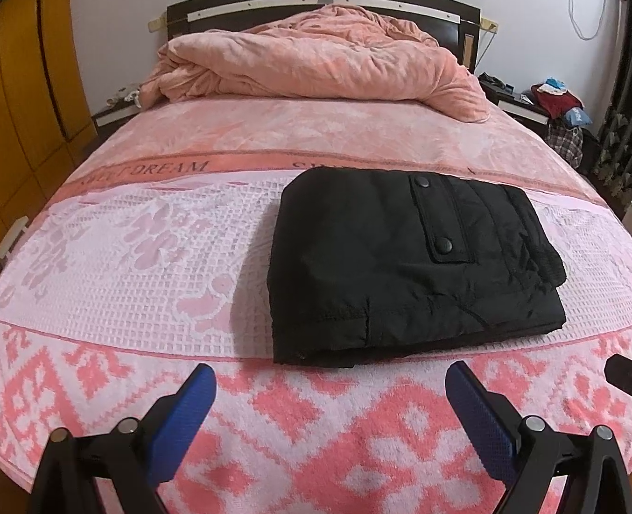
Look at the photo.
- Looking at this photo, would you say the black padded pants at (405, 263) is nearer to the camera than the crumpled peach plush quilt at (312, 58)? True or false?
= True
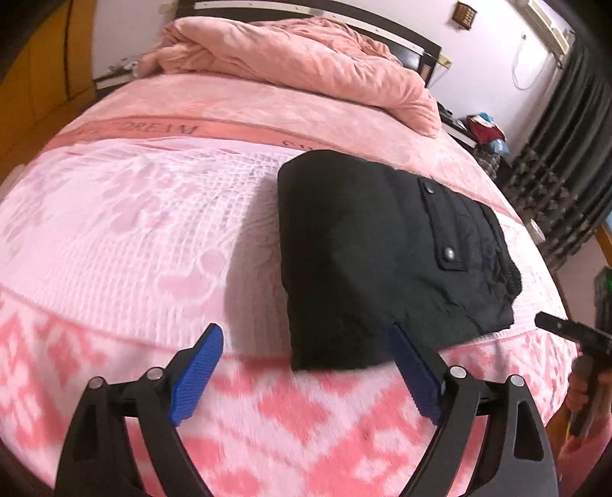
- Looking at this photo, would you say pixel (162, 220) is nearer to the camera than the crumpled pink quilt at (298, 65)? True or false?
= True
